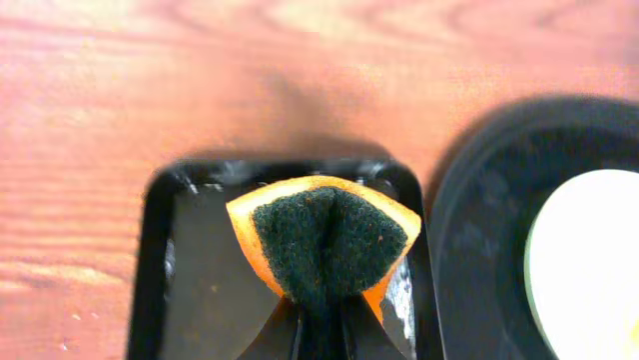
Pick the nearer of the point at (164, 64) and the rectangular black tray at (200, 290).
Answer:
The rectangular black tray at (200, 290).
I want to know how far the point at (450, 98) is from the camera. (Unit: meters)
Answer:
The point at (450, 98) sits about 0.304 meters away.
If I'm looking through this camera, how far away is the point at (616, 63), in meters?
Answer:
It's roughly 0.340 meters from the lens.
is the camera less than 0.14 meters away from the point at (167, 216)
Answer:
no
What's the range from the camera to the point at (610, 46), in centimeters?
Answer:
I'd say 34.7 centimeters.
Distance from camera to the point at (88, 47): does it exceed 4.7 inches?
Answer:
yes
